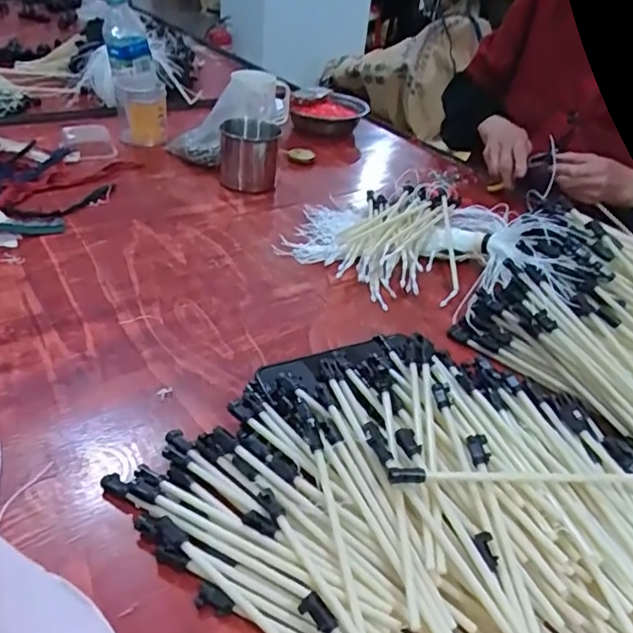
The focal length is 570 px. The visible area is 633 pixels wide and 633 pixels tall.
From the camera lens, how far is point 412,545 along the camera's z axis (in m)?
0.35

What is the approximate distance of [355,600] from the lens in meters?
0.34

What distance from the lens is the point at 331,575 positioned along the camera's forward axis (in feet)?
1.16

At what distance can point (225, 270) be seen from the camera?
667mm

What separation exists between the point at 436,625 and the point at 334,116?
0.96 m

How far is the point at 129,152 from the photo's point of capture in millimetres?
984

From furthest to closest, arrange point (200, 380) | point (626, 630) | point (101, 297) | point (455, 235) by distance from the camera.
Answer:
1. point (455, 235)
2. point (101, 297)
3. point (200, 380)
4. point (626, 630)

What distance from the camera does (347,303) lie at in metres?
0.65

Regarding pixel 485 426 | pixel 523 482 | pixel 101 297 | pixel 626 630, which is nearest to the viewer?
pixel 626 630

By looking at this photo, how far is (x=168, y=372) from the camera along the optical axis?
1.697 ft

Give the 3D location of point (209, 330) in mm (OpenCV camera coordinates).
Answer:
(-107, 14, 569)

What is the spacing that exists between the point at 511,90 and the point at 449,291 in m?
0.55

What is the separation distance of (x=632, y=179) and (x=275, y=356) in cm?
65.9

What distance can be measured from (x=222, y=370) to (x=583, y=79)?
2.616 ft

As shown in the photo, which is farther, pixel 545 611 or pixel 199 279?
pixel 199 279

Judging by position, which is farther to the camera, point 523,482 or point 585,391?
point 585,391

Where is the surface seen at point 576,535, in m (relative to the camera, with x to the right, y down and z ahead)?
(0.164, 0.138, 0.358)

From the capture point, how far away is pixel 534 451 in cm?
44.0

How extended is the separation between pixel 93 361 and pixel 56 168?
16.50 inches

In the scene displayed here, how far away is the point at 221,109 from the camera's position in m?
0.93

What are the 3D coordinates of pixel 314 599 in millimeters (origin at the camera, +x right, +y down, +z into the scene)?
(-1, 160, 324)

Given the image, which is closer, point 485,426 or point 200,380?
point 485,426

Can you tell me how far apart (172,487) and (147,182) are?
62.4cm
